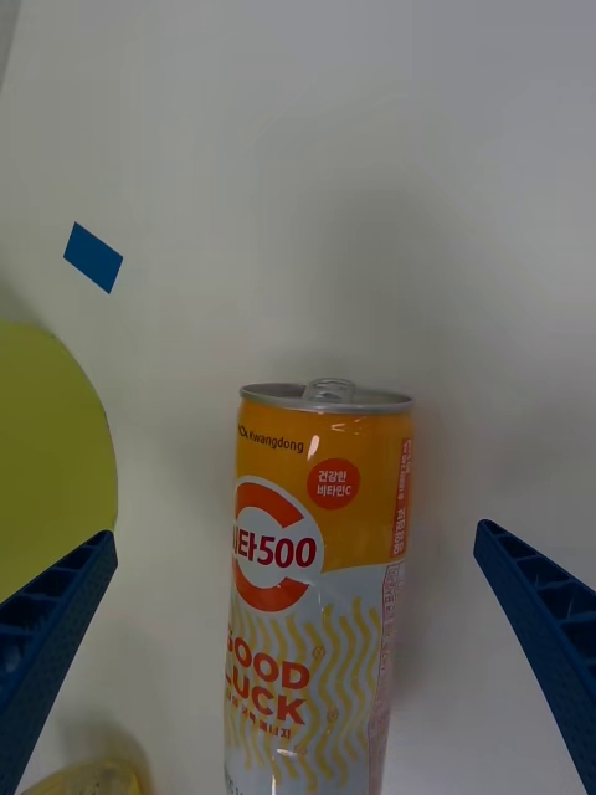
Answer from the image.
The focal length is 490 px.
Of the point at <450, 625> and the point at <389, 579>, the point at <450, 625> is lower.
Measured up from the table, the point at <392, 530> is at 1.3 inches.
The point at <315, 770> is 1.9 inches above the table.
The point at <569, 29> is 0.0 inches above the table.
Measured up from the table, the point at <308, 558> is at 2.0 inches.
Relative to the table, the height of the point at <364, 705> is 1.5 inches.
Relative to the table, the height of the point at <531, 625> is 1.7 inches.
